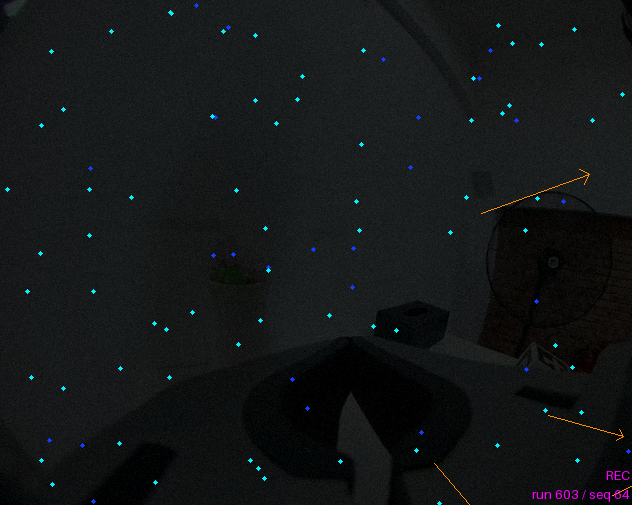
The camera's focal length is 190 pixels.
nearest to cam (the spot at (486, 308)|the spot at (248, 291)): The spot at (248, 291).
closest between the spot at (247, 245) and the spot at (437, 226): The spot at (247, 245).
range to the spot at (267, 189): 15 inches.
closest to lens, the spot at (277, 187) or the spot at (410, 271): The spot at (277, 187).
